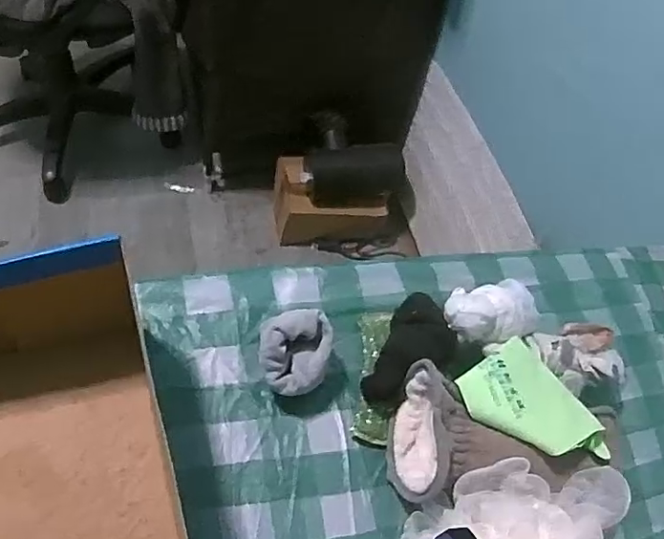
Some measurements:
The estimated distance from the surface at <230, 117> to the surface at <553, 25> is 0.669 meters.
The estimated distance from the surface at <605, 440> to the surface at <447, 483> is 0.154 meters.
The estimated distance from the surface at <396, 193> to the surface at <462, 355> is 1.025 meters.
The depth of the surface at <605, 440> is 0.401 meters.
As for the surface at <553, 25> and the surface at <396, 193>, the farther away is the surface at <396, 193>.
